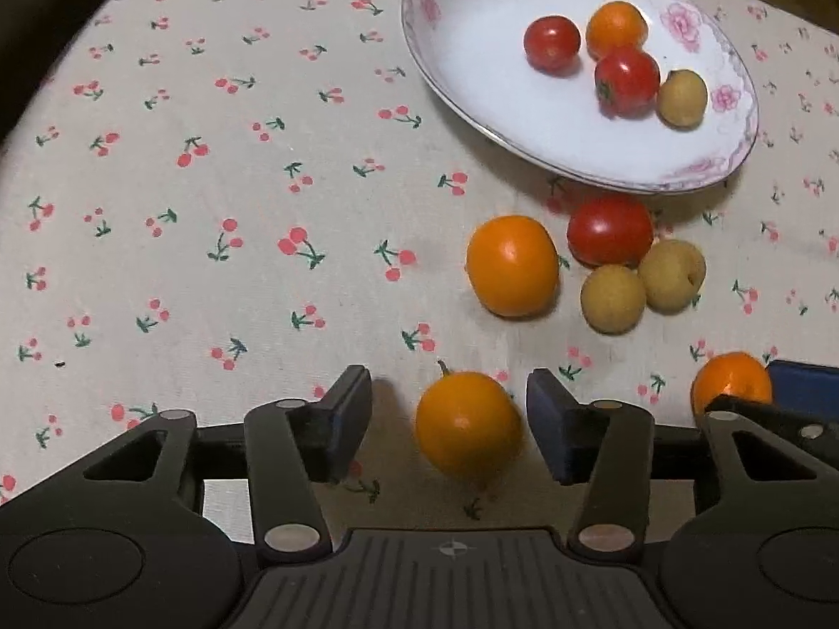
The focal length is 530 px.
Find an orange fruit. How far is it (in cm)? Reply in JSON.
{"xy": [469, 422], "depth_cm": 14.4}
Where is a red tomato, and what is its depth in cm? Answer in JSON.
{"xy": [610, 229], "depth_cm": 20.1}
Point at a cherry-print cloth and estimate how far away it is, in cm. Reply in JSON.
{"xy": [204, 204], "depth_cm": 20.0}
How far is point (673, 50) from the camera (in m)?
0.28
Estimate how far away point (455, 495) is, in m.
0.17
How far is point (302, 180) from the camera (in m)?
0.21
